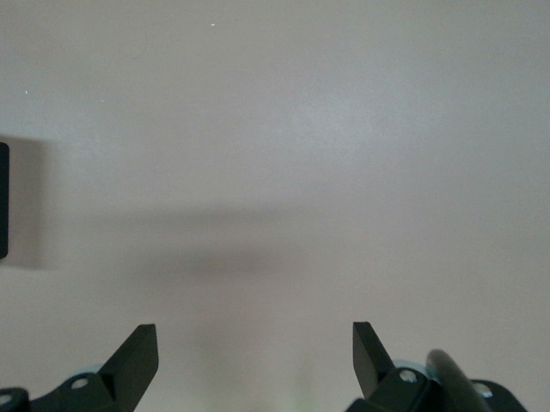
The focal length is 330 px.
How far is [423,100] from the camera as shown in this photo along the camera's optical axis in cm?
58.7

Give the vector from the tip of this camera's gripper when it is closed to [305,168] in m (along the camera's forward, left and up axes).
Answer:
(0.448, -0.063, 0.131)

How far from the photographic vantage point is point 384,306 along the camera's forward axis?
25.24 inches

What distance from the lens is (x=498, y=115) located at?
585 mm

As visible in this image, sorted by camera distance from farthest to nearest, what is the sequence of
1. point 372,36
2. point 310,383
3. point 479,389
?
point 310,383, point 372,36, point 479,389

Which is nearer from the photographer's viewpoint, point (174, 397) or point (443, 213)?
point (443, 213)

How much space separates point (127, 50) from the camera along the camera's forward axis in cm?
59.6

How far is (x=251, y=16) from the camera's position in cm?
58.0

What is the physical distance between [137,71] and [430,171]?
56.2cm

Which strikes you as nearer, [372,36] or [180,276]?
[372,36]

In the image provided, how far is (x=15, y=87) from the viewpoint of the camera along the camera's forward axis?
0.613 m

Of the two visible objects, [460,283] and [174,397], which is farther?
[174,397]

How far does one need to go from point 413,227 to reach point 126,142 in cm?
55.8

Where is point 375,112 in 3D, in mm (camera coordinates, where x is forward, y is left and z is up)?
(593, -177, 169)

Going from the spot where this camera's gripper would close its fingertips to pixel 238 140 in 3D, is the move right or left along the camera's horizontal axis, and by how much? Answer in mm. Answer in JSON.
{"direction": "left", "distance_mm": 60}

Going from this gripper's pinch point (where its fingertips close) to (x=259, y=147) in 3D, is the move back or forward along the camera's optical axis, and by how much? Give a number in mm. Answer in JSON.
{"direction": "forward", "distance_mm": 446}

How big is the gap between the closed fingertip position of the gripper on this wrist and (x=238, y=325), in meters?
0.529

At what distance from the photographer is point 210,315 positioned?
0.657 meters

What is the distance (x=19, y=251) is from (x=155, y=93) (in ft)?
1.371

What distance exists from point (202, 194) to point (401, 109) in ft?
1.294

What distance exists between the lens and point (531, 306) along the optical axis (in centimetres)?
63.0

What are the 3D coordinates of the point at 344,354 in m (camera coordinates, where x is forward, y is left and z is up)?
(0.657, -0.133, -0.292)

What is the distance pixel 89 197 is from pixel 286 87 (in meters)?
0.428

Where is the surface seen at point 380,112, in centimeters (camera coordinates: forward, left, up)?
(59.3, -18.4, 17.1)

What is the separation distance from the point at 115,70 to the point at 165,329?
50.4cm

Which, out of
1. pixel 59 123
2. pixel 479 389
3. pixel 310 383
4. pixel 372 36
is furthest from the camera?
pixel 310 383

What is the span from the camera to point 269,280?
2.111 feet
